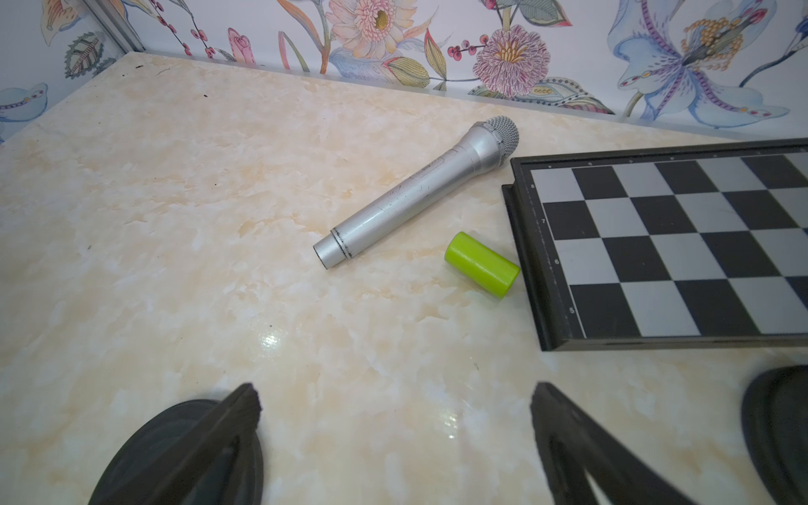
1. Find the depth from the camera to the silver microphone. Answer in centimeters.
27.6
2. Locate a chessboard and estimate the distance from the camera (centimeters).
(678, 244), 22.6 centimeters
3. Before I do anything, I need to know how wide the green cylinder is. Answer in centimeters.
2.9
